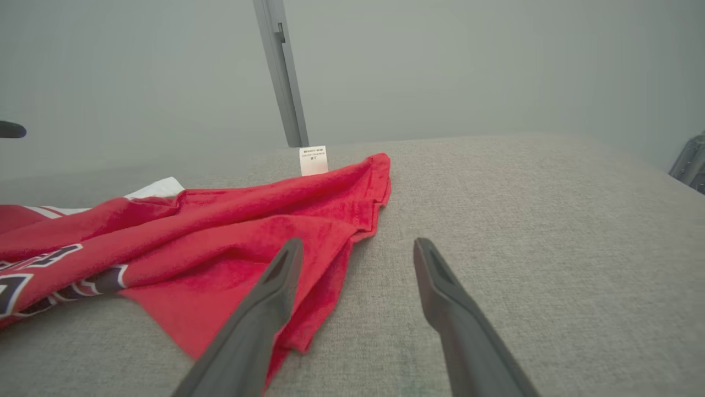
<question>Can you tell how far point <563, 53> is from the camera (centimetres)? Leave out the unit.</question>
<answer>51.6</answer>
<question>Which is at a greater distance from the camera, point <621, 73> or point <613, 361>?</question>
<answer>point <621, 73></answer>
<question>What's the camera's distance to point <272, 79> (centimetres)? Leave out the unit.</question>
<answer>59.2</answer>
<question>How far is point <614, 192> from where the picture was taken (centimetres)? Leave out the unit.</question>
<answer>22.5</answer>
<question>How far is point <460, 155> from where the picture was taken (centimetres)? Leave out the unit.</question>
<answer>30.3</answer>
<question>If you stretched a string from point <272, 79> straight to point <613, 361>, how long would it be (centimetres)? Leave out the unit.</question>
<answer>67.2</answer>
